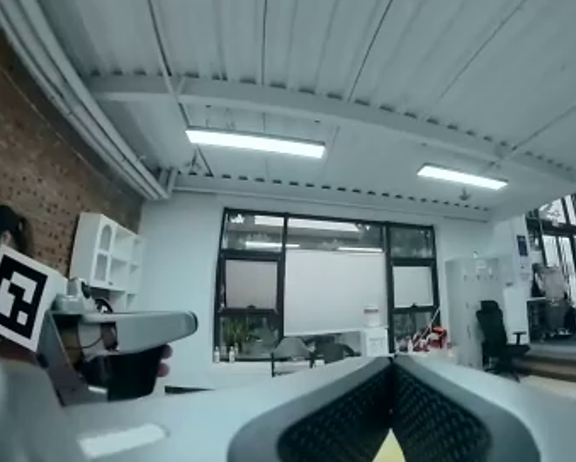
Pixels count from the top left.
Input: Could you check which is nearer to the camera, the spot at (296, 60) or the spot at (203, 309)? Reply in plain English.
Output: That would be the spot at (296, 60).
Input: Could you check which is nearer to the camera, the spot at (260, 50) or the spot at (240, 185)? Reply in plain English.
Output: That would be the spot at (260, 50).
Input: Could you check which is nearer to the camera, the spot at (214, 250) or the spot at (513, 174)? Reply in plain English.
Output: That would be the spot at (513, 174).
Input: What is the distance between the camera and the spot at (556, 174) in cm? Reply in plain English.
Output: 191cm or so.
